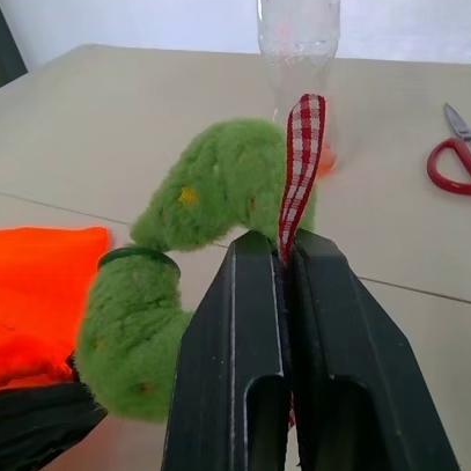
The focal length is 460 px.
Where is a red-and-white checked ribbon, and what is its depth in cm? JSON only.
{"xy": [304, 127], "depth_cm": 10.5}
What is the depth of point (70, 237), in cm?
38.7
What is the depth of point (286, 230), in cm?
9.7
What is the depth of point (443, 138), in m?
0.428
